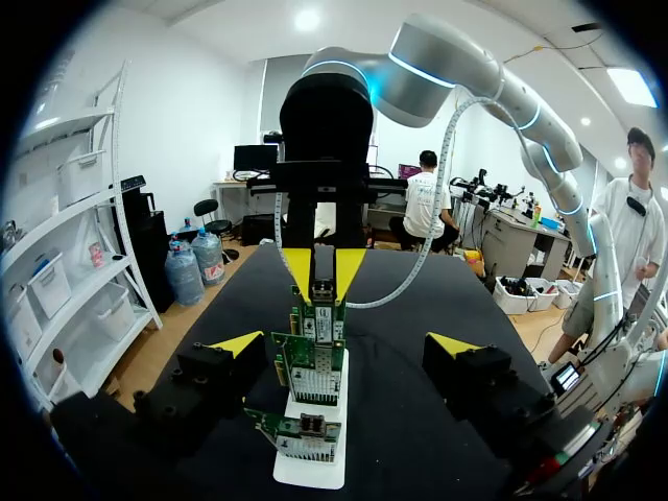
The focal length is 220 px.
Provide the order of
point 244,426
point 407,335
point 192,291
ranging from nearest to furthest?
point 244,426 < point 407,335 < point 192,291

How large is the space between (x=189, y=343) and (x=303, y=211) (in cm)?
32.6

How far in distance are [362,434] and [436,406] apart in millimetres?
114

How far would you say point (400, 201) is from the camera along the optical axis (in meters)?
2.706

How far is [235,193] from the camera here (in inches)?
108.08

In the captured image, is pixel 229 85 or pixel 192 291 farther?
pixel 229 85

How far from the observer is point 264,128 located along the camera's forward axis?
2643 millimetres

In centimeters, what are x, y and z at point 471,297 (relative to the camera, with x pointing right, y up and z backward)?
(32.3, -10.8, -48.4)

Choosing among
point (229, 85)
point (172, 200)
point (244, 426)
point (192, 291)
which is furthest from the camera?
point (229, 85)

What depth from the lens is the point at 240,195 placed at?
9.333 ft

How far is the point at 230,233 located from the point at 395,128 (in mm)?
2648

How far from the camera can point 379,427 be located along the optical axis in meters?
0.215

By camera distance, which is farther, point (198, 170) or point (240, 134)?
point (240, 134)

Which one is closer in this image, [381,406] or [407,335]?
[381,406]

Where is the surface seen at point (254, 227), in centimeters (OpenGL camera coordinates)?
(-111.1, 35.0, -255.0)

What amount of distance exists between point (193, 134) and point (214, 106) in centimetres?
51.8

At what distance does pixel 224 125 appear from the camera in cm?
218.0

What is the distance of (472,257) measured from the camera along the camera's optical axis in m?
1.599

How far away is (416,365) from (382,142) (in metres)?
2.902

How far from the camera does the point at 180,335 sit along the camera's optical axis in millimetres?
1096

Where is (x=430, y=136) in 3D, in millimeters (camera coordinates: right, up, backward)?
(1175, 1618, -2503)

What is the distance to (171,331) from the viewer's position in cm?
110.6

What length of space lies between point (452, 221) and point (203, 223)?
2652 millimetres
